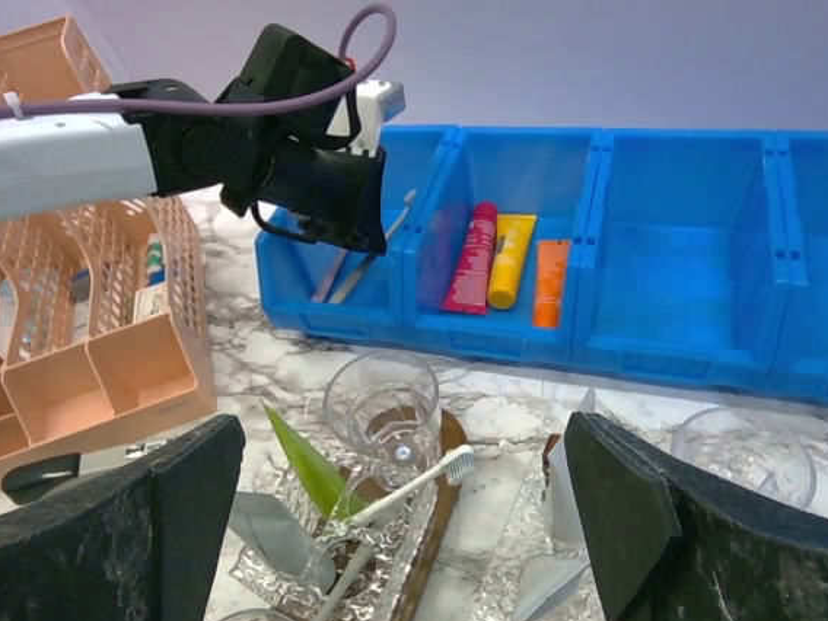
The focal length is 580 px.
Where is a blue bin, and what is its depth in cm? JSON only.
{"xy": [684, 276], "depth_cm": 57.7}
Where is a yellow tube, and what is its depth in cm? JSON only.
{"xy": [516, 226], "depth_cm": 64.1}
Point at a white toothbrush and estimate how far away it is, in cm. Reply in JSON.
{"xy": [458, 462], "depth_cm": 32.3}
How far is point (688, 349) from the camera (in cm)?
46.0
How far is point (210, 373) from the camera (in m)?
0.592
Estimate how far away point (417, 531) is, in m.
0.367
